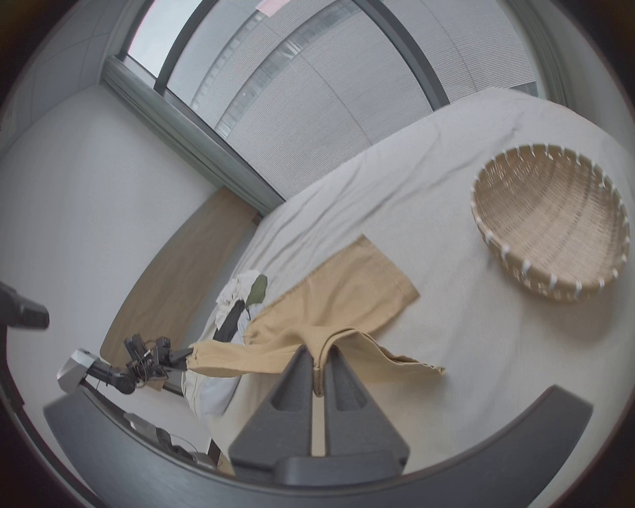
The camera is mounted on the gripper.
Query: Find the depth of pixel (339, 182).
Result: Roughly 83.4 centimetres
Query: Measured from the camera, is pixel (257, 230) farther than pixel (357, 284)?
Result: Yes
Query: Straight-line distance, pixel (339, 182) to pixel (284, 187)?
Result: Roughly 74.8 centimetres
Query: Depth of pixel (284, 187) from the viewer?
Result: Roughly 142.5 centimetres
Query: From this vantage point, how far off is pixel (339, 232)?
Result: Roughly 53.8 centimetres
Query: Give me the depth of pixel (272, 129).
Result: Roughly 107.5 centimetres
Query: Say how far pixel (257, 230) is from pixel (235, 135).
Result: Roughly 81.0 centimetres
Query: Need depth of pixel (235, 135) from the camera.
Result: Roughly 113.4 centimetres
